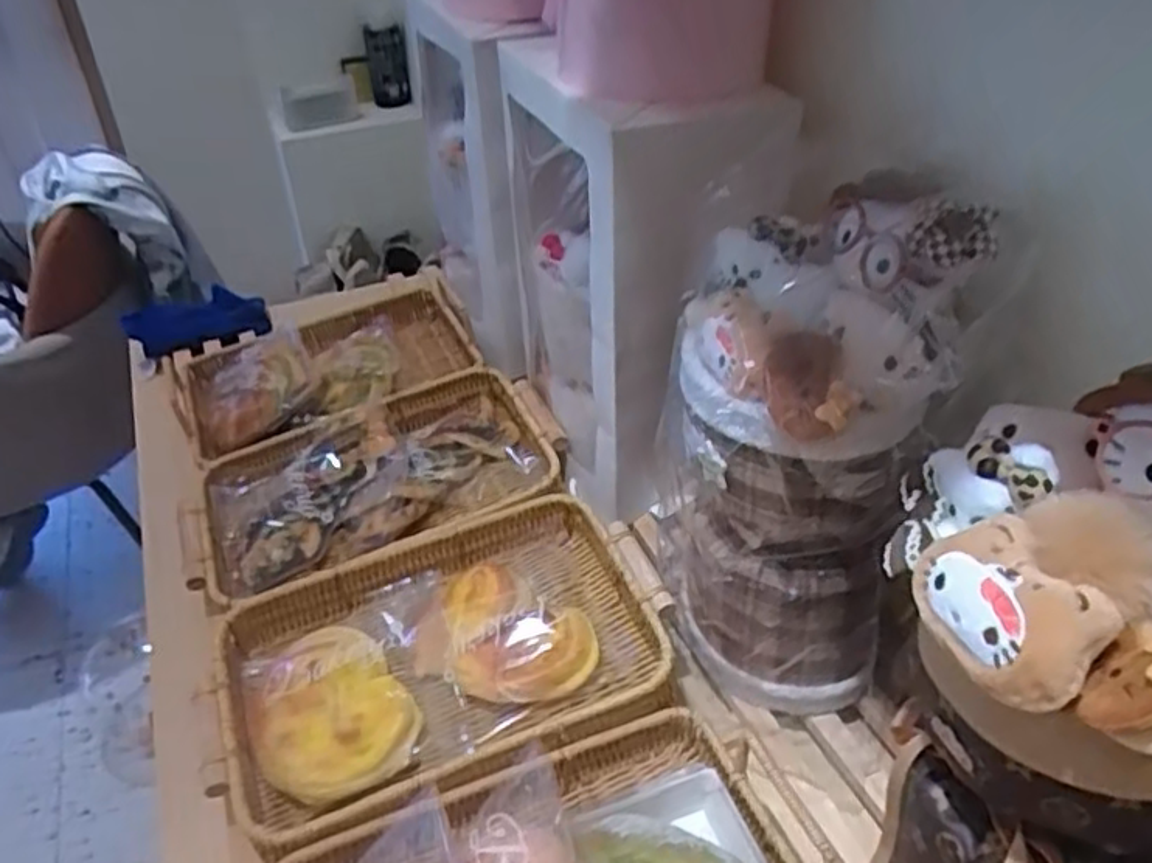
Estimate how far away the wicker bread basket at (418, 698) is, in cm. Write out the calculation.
Endpoints: (230, 797), (665, 630)
Physical size ~ 33.7 cm
Size in the image = sqrt((665 - 230)**2 + (797 - 630)**2) = 466 px
Focal length ~ 890 px
Distance = focal length * physical size / size in the image = 890 * 33.7 / 466 = 64.4 cm
